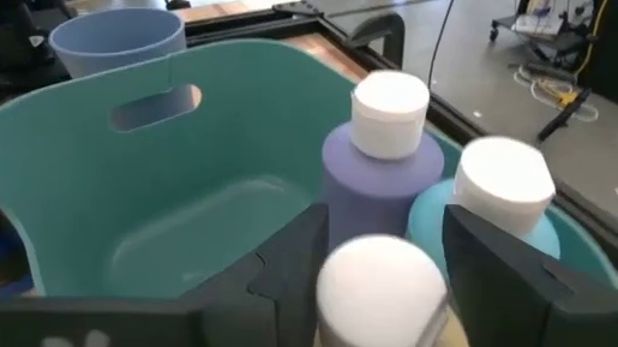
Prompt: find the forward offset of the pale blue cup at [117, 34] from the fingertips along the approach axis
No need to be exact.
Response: 22 centimeters

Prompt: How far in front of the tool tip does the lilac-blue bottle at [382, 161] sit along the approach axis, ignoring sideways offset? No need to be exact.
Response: 4 centimeters

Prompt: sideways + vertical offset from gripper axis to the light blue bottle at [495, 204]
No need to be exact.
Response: right by 3 centimeters; up by 1 centimeter

